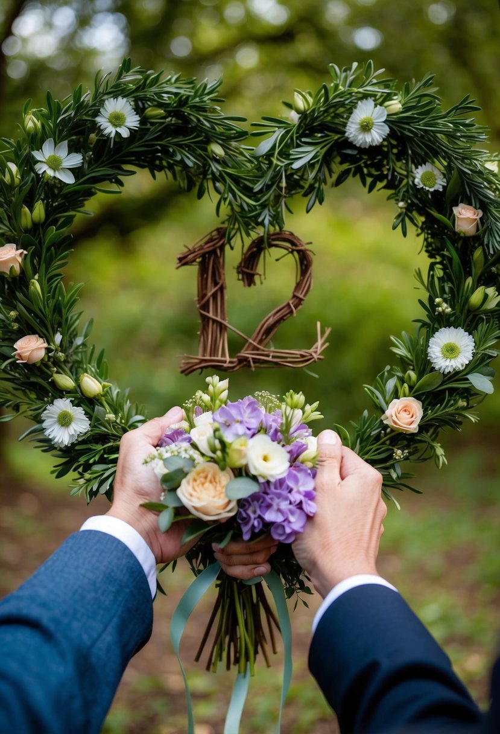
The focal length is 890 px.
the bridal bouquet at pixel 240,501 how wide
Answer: Looks like 17.9 cm.
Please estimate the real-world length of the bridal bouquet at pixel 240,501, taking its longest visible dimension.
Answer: I'd put the bridal bouquet at pixel 240,501 at 31.4 cm.
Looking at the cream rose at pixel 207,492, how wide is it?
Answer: About 6.0 cm across.
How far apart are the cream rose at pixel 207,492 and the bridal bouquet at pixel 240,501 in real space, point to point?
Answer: Best guess: 5.7 cm.
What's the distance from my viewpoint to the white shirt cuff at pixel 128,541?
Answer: 92.2 cm, roughly.
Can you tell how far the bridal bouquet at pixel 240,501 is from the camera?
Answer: About 95.4 cm.
